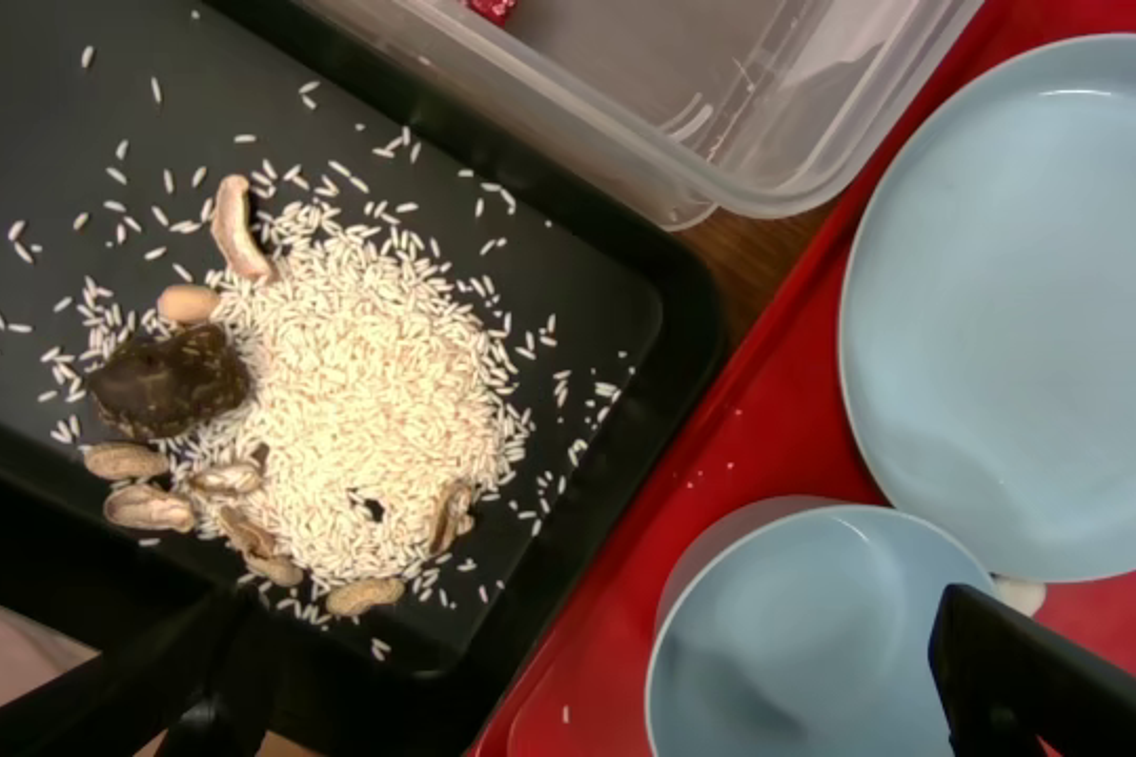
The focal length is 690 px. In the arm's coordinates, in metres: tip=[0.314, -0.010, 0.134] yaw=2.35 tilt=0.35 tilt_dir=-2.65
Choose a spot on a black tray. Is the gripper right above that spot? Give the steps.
Black tray: pixel (32, 129)
Spot straight below the gripper: (560, 429)
Error right in the picture: about -0.162 m
Error up in the picture: about 0.095 m
Picture right, in the arm's axes = (cos(yaw), sin(yaw)) = (cos(2.35), sin(2.35)) = (-0.703, 0.711)
Picture up, in the arm's axes = (-sin(yaw), cos(yaw)) = (-0.711, -0.703)
Move = error right * picture right + error up * picture up = -0.162 * (-0.703, 0.711) + 0.095 * (-0.711, -0.703) = (0.046, -0.182) m
Goal = tip + move = (0.314, -0.010) + (0.046, -0.182) = (0.360, -0.192) m
Distance to move = sqrt(0.046^2 + (-0.182)^2) = 0.188 m
Lined up (within 0.02 m)? 0.188 >= 0.02, so no
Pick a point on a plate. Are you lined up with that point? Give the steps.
Plate: pixel (1061, 387)
Spot straight below the gripper: (560, 429)
Error right in the picture: about 0.185 m
Error up in the picture: about 0.014 m
Picture right, in the arm's axes = (cos(yaw), sin(yaw)) = (cos(2.35), sin(2.35)) = (-0.703, 0.711)
Picture up, in the arm's axes = (-sin(yaw), cos(yaw)) = (-0.711, -0.703)
Move = error right * picture right + error up * picture up = 0.185 * (-0.703, 0.711) + 0.014 * (-0.711, -0.703) = (-0.140, 0.122) m
Goal = tip + move = (0.314, -0.010) + (-0.140, 0.122) = (0.174, 0.112) m
Distance to move = sqrt((-0.140)^2 + 0.122^2) = 0.186 m
Lined up (within 0.02 m)? 0.186 >= 0.02, so no
